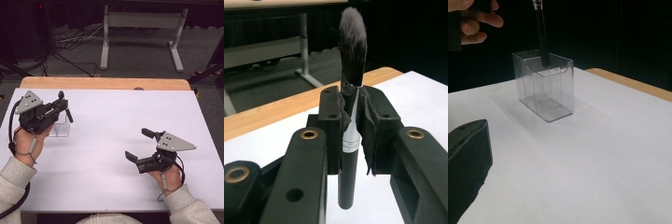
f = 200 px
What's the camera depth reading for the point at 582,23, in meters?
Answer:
Roughly 1.283 m.
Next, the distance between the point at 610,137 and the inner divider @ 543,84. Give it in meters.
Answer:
Roughly 0.135 m.
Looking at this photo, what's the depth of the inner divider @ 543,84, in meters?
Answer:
It's about 0.330 m away.
